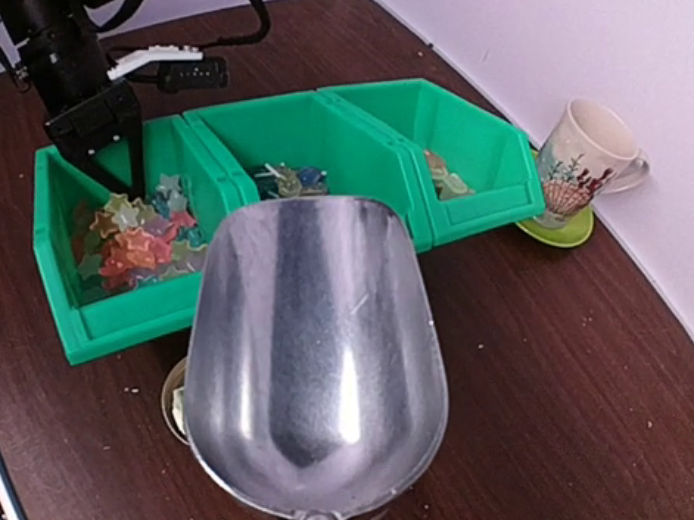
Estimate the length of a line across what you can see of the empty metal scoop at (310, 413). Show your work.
True size ≈ 5.5 cm
Edge pixels: (184, 413), (447, 413)
Size in the image = 447 - 184 = 263 px
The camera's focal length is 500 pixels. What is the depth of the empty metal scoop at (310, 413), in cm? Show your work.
Depth = focal length · true size / size in the image = 500 · 5.5 / 263 = 10.5 cm
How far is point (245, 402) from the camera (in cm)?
10.4
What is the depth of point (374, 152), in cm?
35.9
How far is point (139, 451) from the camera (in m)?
0.351
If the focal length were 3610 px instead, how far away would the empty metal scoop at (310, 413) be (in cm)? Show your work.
Depth = focal length · true size / size in the image = 3610 · 5.5 / 263 = 75.5 cm
